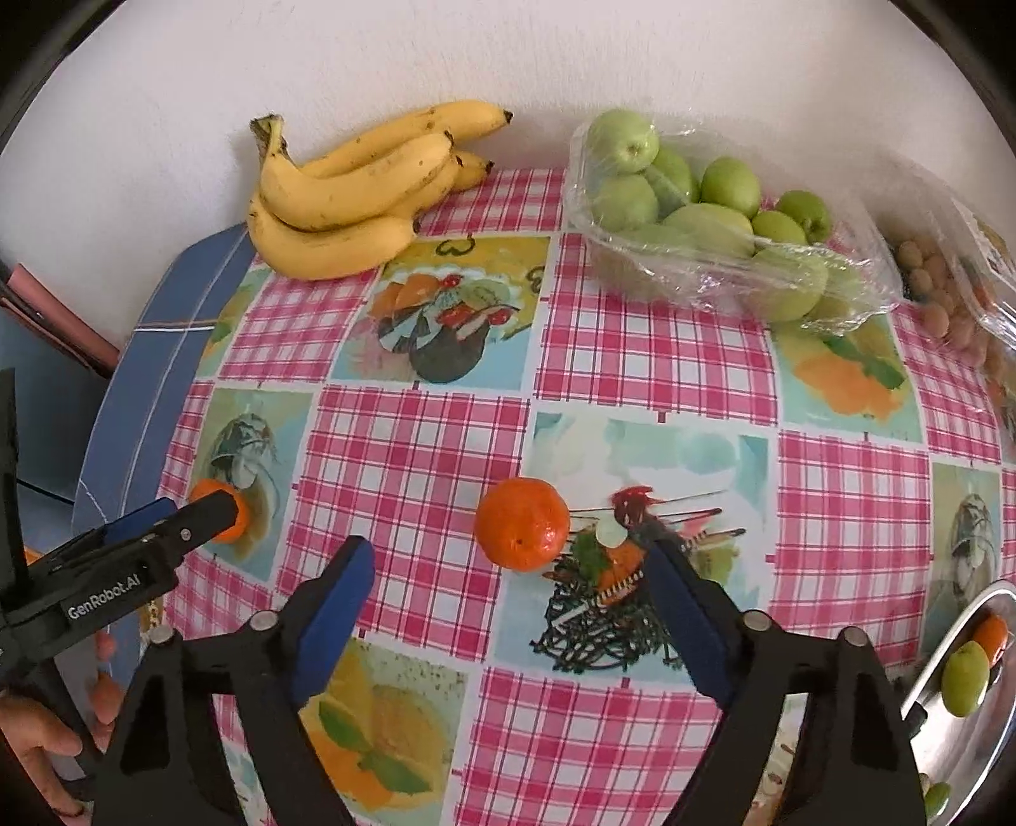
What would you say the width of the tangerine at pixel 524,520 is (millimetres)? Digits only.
36

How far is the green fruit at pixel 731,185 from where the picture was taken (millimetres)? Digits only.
170

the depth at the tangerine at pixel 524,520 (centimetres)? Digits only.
13.9

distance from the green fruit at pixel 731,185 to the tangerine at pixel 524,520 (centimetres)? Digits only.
22.6

